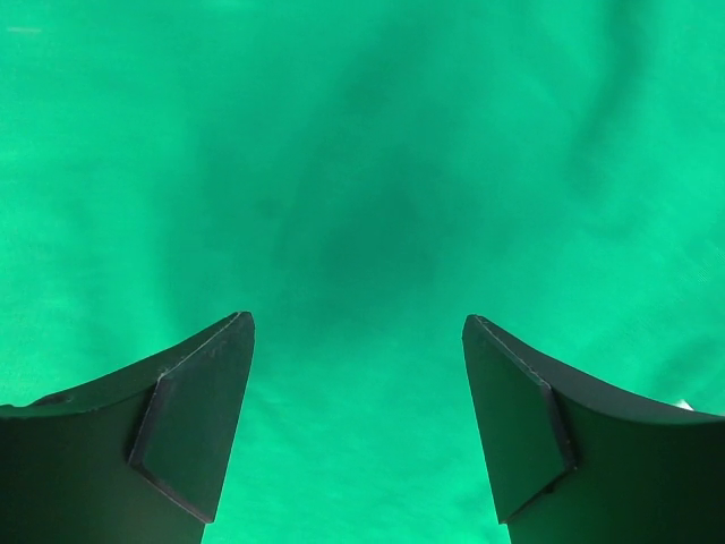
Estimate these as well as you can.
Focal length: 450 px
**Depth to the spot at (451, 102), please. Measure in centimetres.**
I'd say 16.0cm.

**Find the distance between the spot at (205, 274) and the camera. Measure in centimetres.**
Roughly 16.3cm.

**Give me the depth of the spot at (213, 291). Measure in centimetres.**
I'd say 16.6cm.

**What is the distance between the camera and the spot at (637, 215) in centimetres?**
It's roughly 18.4cm from the lens.

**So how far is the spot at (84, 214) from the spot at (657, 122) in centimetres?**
Roughly 21.8cm.

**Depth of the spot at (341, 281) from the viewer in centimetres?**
It's about 17.2cm away.

